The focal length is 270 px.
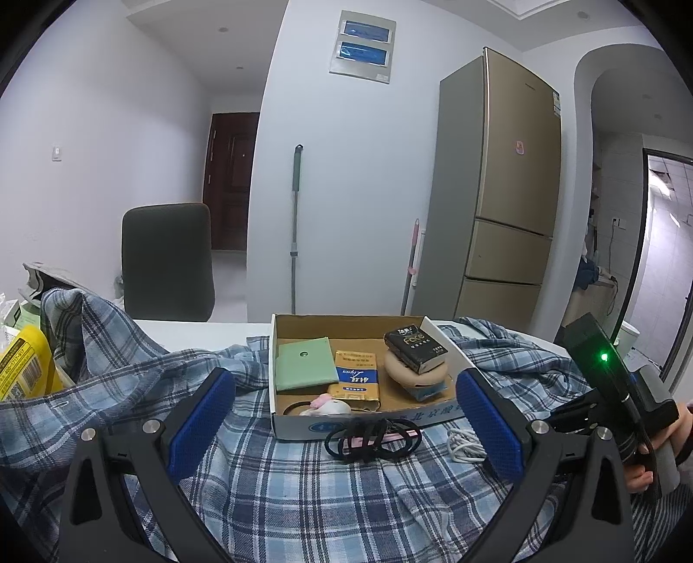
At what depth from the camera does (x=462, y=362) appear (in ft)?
1.051

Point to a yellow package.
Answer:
(21,367)

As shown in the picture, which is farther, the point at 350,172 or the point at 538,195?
the point at 350,172

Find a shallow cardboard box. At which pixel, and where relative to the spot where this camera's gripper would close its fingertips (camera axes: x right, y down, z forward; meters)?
(299, 427), offset (-0.041, 0.084, 0.080)

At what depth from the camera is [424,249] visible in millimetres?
1445

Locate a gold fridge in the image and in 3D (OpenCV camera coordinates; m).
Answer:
(510,189), at (0.692, -0.431, 0.904)

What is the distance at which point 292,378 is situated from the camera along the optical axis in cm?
28.2

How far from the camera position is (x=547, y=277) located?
1.280 meters

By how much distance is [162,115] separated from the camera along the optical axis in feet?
5.721

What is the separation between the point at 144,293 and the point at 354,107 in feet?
4.297

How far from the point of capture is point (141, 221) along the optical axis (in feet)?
2.229

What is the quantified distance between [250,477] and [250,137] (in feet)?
13.476

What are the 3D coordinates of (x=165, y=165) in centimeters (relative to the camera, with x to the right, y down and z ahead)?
(-195.5, -137.0, 214.2)

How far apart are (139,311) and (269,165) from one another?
0.911 m

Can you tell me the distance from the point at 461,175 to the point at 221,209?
3.532 meters

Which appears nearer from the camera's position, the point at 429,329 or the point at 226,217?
the point at 429,329

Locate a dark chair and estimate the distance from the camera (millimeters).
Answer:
(167, 260), 803 millimeters

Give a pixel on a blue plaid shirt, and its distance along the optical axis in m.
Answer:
(276, 493), 0.163 m

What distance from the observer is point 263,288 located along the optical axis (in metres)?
1.409

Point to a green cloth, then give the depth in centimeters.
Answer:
[303, 363], 30.8 centimeters

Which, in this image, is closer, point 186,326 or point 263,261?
point 186,326

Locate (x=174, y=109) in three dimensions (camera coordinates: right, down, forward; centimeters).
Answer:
(-188.7, -201.6, 194.2)

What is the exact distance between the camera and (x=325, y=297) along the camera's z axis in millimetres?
1485
